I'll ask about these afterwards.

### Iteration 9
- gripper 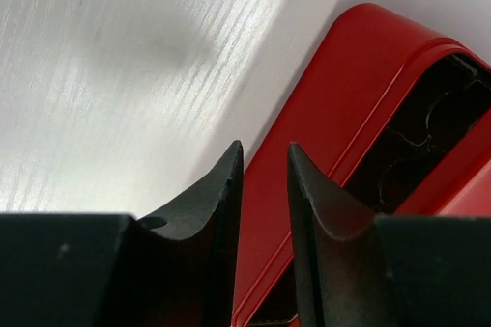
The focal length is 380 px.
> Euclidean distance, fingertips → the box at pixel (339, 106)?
Estimated at 1.7 inches.

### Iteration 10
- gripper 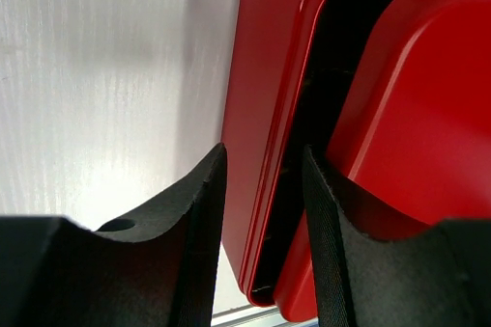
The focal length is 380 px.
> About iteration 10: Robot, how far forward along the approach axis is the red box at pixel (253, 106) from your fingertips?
Close to 0.9 inches.
